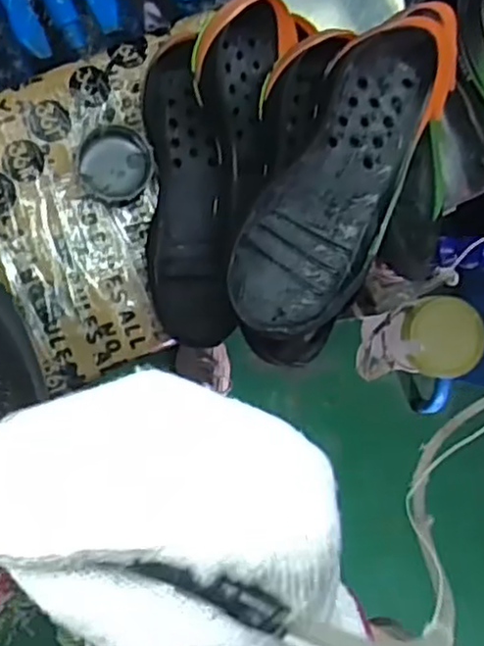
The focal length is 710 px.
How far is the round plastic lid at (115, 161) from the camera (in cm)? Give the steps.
Opposite edges: (115, 126), (115, 205)
True size: about 6.3 cm
Apparent size = 205 - 126 = 79 px
Depth = focal length * true size / apparent size = 710 * 6.3 / 79 = 56.6 cm
